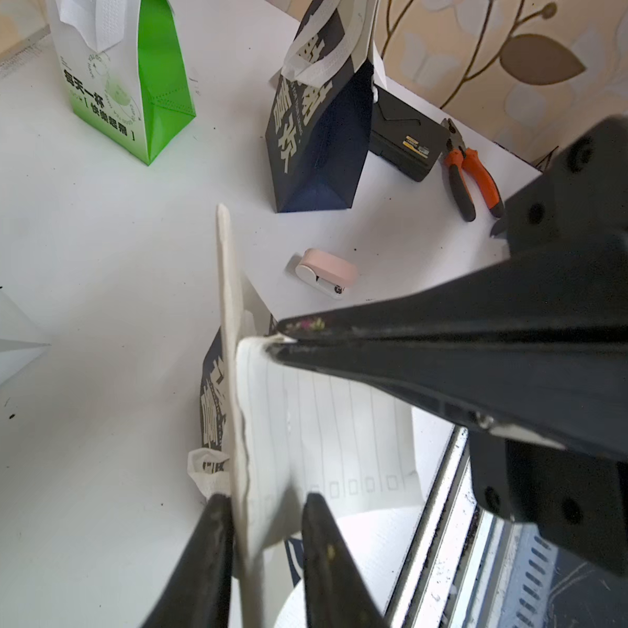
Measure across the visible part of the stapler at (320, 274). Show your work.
True size ≈ 4.1 cm
Edges: (314, 288), (331, 254)
Size in the image = √((331 - 314)² + (288 - 254)²) = 38 px
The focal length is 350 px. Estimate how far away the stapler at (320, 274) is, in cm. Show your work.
Distance = focal length · true size / size in the image = 350 · 4.1 / 38 = 37.8 cm
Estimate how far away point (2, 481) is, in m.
0.299
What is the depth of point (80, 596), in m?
0.279
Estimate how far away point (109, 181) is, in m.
0.418
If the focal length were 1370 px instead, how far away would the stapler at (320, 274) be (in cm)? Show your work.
Distance = focal length · true size / size in the image = 1370 · 4.1 / 38 = 147.8 cm
